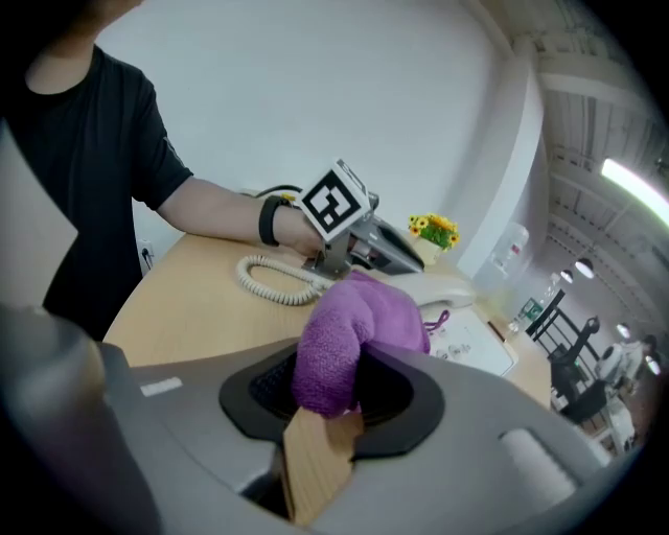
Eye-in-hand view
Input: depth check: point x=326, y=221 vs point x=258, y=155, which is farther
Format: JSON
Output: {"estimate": "point x=258, y=155"}
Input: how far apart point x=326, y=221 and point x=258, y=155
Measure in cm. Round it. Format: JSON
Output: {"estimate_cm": 66}
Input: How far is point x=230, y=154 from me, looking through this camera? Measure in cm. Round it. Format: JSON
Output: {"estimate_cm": 52}
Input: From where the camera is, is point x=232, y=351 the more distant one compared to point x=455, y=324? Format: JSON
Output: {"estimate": false}
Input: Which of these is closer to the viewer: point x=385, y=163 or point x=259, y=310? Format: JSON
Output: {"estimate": "point x=259, y=310"}
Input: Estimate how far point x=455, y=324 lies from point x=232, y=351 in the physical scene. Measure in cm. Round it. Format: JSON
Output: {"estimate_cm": 25}
